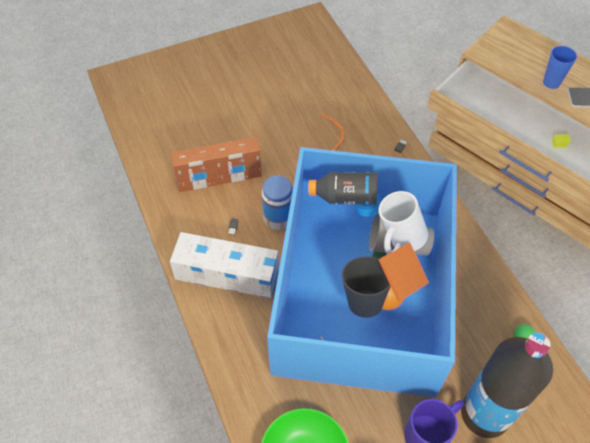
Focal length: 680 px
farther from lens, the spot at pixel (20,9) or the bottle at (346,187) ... The spot at pixel (20,9)
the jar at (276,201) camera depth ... 1.32 meters
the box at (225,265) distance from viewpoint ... 1.28 meters
